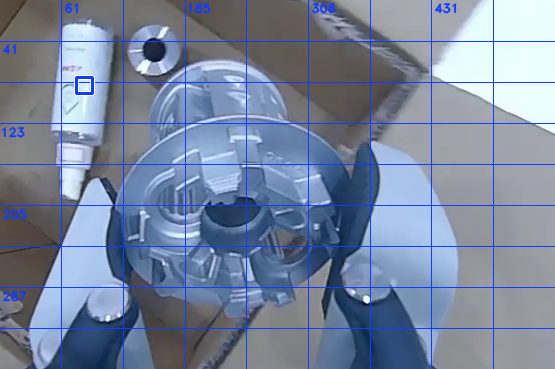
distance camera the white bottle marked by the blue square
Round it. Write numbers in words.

Fifteen inches.

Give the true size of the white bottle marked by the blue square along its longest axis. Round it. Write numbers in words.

Five inches.

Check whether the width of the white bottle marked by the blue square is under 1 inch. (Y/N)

N.

